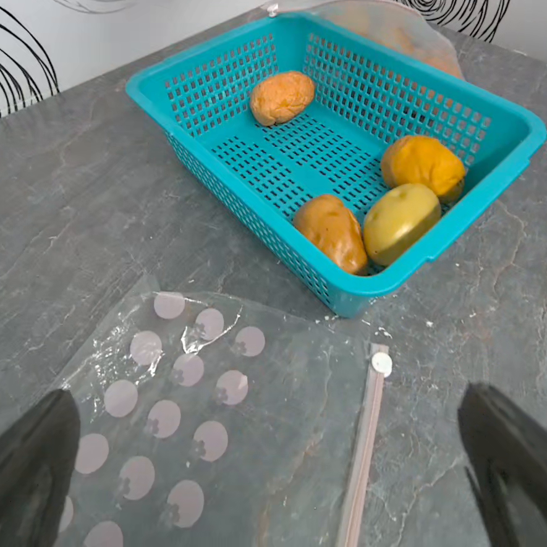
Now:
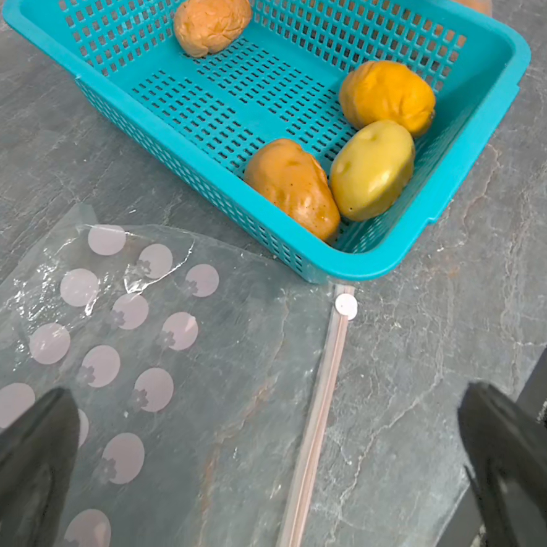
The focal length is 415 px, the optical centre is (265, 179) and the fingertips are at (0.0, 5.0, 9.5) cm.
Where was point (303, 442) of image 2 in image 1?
[347, 493]
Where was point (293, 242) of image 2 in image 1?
[324, 272]
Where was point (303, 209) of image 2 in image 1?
[334, 250]
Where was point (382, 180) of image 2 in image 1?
[404, 229]
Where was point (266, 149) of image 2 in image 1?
[312, 202]
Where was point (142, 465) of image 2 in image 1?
[202, 511]
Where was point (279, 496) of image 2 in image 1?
[327, 542]
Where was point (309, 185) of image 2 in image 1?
[342, 232]
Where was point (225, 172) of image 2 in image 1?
[278, 216]
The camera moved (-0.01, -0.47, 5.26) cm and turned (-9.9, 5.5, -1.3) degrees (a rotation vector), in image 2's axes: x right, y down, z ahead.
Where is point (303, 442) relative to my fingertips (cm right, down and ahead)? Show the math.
Same point in image 1: (347, 493)
Lens distortion: small
With the camera's turn undone = (347, 493) rotated by (9.9, -5.5, 1.3) degrees = (294, 390)
Parallax in y = 390 - 442 = -52 px
Pixels from centre = 390 - 179 = 211 px
Depth = (focal length * move down - pixels from centre * move ahead) / parallax = (415 * (-0.47) - 211 * 5.26) / (-52) = (-195.05 - 1109.86) / (-52) = -1304.91 / (-52) = 25.1 cm
Right of the camera: about 2.3 cm
Down from the camera: about 15.0 cm
Offset = (right, down, depth) - fingertips = (2.3, 15.0, 25.1) - (0.0, 5.0, 9.5) = (2.3, 10.0, 15.6) cm
If I closed now, would that point be between the fingertips? no
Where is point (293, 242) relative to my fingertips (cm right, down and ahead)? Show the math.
Same point in image 1: (324, 272)
Lens distortion: small, but non-square pixels can throw off triangulation
Depth by eye: about 21.6 cm
Right of the camera: about 1.5 cm
Down from the camera: about 3.1 cm
Offset = (right, down, depth) - fingertips = (1.5, 3.1, 21.6) - (0.0, 5.0, 9.5) = (1.5, -1.9, 12.1) cm
If I closed now, would that point be between the fingertips? no
